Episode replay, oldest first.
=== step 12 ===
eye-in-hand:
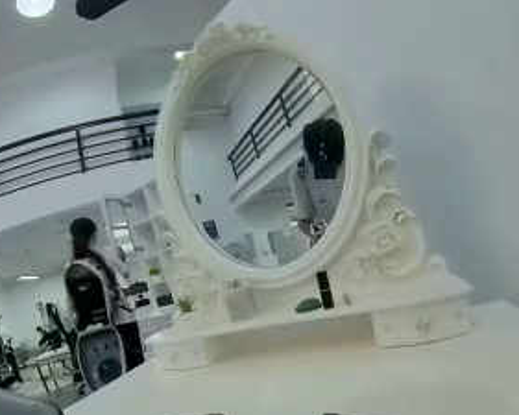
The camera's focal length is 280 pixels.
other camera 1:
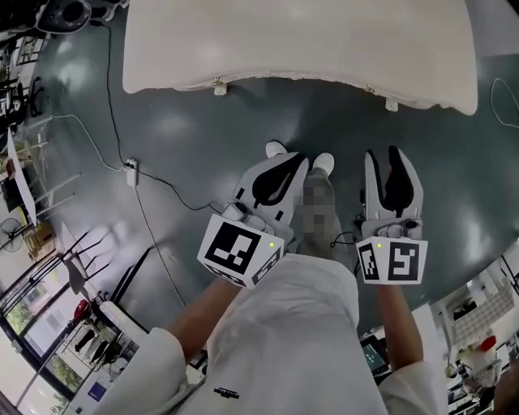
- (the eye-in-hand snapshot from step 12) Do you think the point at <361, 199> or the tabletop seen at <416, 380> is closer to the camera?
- the tabletop seen at <416, 380>
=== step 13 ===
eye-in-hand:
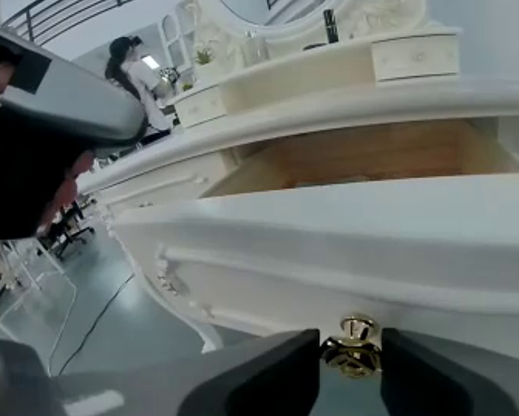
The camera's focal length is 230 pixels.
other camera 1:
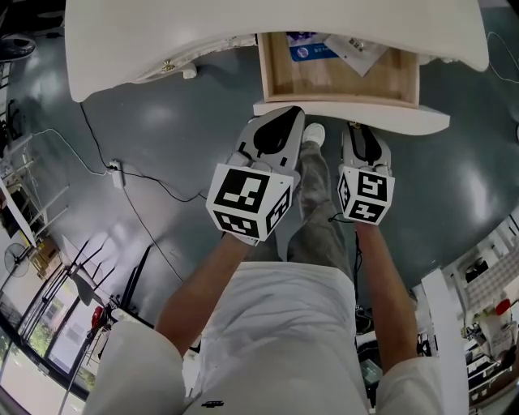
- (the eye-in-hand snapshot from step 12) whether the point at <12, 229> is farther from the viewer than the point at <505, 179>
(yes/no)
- yes
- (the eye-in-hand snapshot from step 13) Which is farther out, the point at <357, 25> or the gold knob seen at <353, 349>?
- the point at <357, 25>
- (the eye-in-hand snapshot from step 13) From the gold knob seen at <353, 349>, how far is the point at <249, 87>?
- around 616 mm
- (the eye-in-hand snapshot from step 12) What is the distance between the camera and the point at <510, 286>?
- around 486 mm
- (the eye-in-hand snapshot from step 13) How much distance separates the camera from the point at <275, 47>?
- around 548 mm
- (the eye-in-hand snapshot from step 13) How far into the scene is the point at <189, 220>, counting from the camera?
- around 144 mm
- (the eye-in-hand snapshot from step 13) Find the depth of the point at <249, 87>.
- around 579 mm
